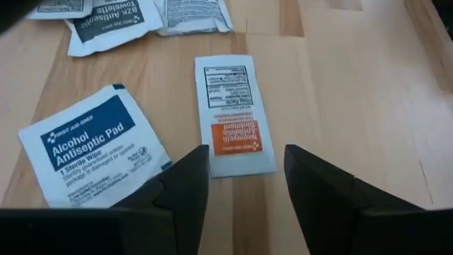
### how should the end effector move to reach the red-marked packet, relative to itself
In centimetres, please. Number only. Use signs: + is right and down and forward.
(-0.6, -0.7, +1.2)

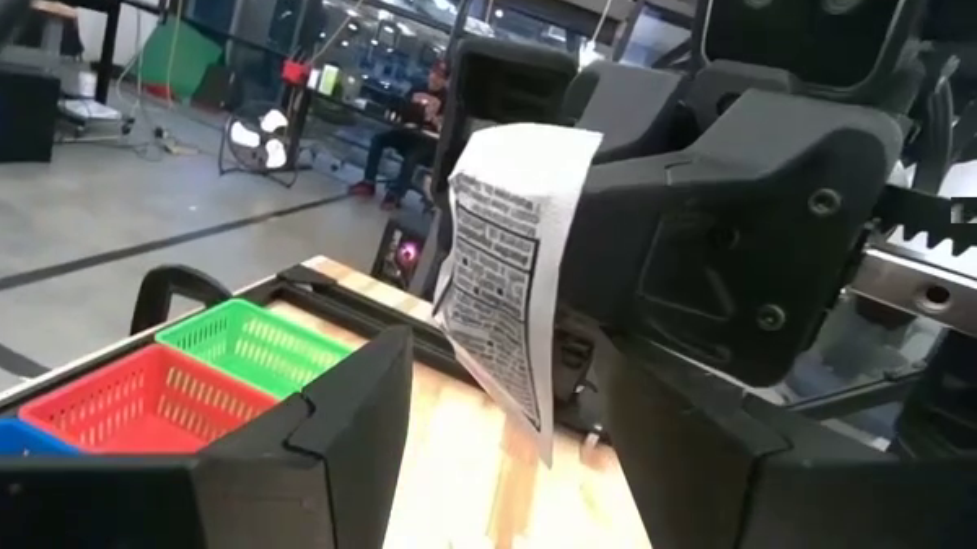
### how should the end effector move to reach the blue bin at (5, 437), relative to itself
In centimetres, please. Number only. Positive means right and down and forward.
(-26.2, +13.5, +14.1)

